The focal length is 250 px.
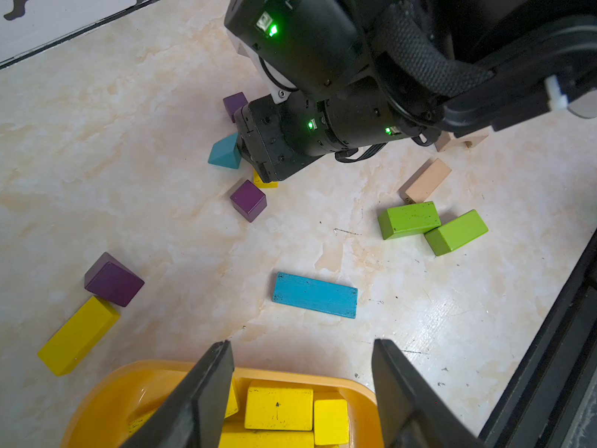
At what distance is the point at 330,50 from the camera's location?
0.112m

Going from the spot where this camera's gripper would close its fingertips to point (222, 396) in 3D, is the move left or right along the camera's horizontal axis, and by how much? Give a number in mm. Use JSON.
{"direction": "left", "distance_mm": 27}

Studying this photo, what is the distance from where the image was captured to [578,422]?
0.262 m

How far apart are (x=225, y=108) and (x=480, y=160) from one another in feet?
1.223

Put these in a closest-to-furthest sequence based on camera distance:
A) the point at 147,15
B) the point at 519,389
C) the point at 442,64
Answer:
the point at 442,64 < the point at 519,389 < the point at 147,15

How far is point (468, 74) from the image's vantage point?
4.13 inches

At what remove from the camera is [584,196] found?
0.356m

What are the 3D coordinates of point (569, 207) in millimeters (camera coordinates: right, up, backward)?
(381, 21, -348)

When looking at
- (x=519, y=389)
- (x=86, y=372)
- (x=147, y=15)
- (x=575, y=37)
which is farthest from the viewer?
(x=147, y=15)

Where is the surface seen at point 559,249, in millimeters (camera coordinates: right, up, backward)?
(342, -31, -327)

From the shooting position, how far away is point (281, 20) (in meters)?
0.102

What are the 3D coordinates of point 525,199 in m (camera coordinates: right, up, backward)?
(0.317, 0.032, -0.346)

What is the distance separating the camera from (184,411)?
0.063 m

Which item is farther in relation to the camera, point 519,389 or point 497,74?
point 519,389

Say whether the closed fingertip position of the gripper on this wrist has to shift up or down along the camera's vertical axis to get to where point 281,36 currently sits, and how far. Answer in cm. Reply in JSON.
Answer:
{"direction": "up", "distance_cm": 12.4}

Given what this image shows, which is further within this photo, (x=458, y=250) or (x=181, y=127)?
(x=181, y=127)

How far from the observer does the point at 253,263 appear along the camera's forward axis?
0.290m

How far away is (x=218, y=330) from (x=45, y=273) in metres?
0.191

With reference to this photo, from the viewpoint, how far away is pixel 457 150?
36.3 cm

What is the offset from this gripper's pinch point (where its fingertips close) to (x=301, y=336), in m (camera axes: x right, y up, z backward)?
(0.003, -0.065, -0.175)

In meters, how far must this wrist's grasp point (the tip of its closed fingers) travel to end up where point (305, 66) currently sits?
0.119

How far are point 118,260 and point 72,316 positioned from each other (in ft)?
0.198

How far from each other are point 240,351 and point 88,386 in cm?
14.0

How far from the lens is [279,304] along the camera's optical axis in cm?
27.9

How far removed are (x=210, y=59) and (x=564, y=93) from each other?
1.372ft

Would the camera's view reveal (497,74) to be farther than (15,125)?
No

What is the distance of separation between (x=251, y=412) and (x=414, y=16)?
0.276m
